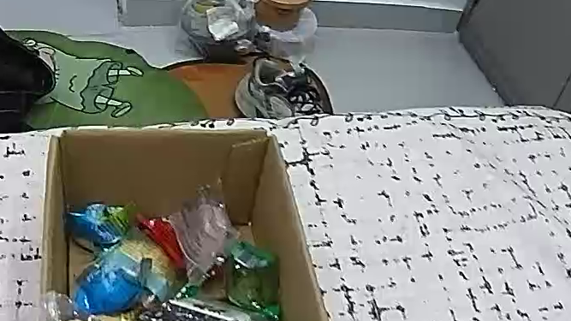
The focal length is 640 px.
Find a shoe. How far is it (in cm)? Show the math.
Pixel: (281, 90)
Edges: (236, 88), (324, 88)
Apparent size = 324 - 236 = 88 px
Real size ~ 17.7 cm
Depth = focal length * real size / apparent size = 640 * 17.7 / 88 = 128.7 cm
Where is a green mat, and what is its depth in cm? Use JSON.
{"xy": [102, 87], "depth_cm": 128.1}
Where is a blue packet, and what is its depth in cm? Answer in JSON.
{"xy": [108, 286], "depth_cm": 38.8}
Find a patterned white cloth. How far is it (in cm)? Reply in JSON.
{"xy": [453, 246], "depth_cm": 51.2}
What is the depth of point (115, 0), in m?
1.52
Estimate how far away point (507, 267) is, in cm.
50.5
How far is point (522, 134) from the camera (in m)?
0.62
